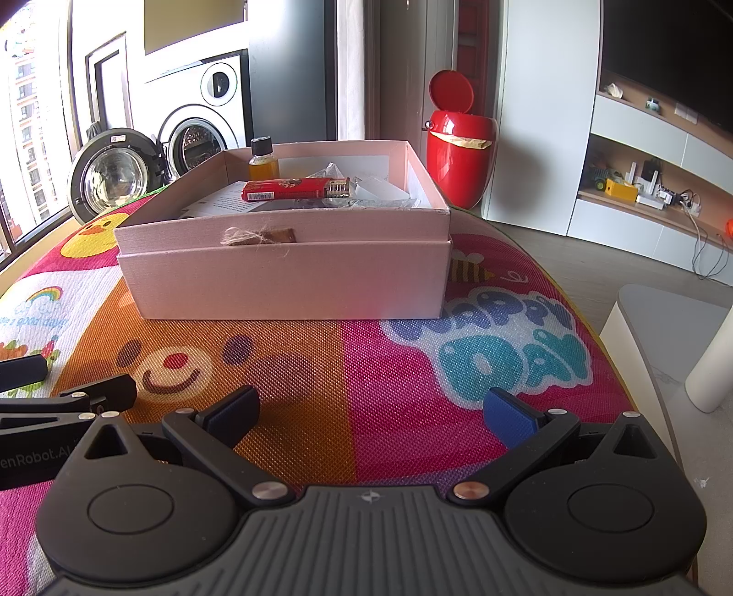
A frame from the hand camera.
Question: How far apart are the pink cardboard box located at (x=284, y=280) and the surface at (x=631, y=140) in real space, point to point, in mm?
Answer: Approx. 1729 millimetres

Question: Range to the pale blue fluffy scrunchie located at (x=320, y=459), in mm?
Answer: Not in this picture

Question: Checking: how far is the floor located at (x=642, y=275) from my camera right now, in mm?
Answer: Approx. 1264 millimetres

